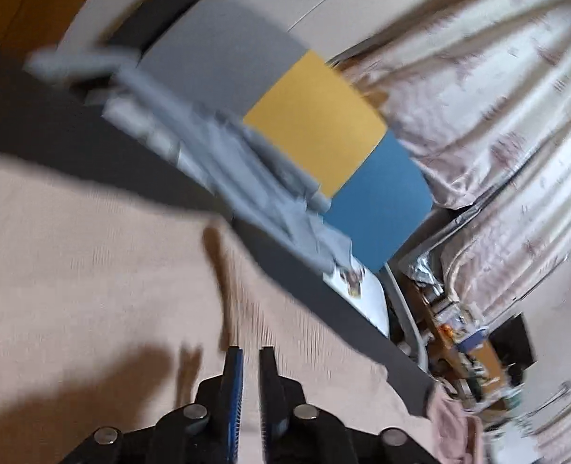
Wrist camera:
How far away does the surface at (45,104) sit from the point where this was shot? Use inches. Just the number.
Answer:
8.5
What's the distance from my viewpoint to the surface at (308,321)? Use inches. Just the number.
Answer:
10.5
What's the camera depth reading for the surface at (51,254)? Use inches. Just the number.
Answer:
5.0
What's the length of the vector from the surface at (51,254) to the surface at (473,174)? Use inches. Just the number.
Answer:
55.5
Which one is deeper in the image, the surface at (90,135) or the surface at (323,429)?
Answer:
surface at (90,135)
